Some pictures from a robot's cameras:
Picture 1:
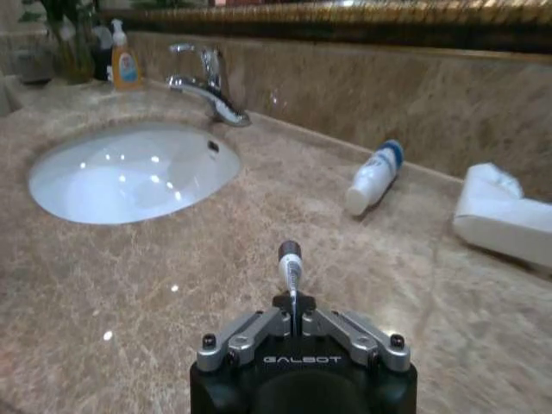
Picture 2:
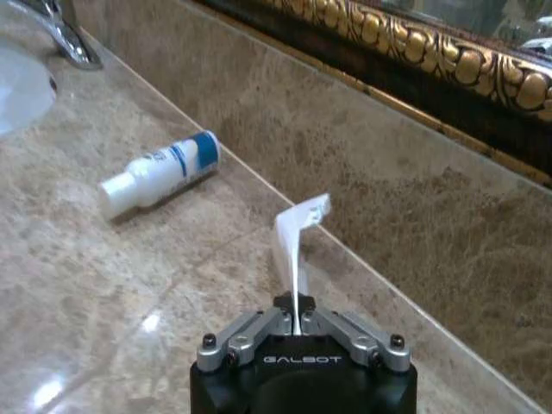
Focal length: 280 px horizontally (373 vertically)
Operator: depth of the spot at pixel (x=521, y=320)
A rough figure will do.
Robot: The camera is separated from the spot at pixel (x=521, y=320) by 9 inches.
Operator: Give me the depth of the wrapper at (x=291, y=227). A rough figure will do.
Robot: The distance from the camera to the wrapper at (x=291, y=227) is 10 inches.
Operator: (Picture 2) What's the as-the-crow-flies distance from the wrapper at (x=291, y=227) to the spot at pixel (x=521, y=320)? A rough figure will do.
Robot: Going straight from the wrapper at (x=291, y=227) to the spot at pixel (x=521, y=320) covers 8 inches.
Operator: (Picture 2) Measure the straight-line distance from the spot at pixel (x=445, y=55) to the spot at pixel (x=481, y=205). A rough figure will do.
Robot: From the spot at pixel (x=445, y=55) to the spot at pixel (x=481, y=205) it is 4 inches.
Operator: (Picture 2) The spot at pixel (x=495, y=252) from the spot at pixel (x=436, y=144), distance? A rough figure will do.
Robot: The segment joining the spot at pixel (x=495, y=252) and the spot at pixel (x=436, y=144) has a length of 3 inches.
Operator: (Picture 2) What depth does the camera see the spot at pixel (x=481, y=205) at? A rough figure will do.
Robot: From where the picture was taken, the spot at pixel (x=481, y=205) is about 9 inches away.
